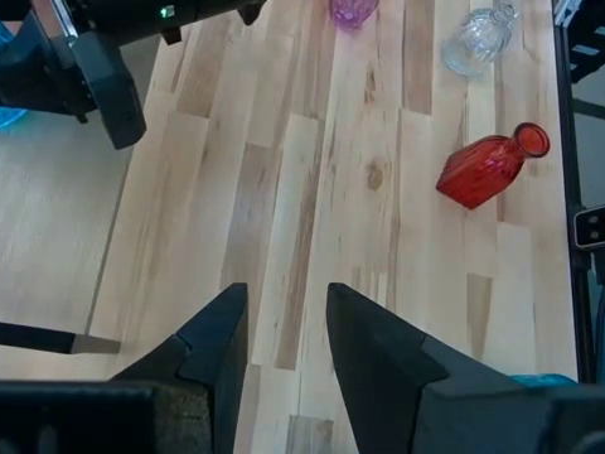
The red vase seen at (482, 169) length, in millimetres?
115
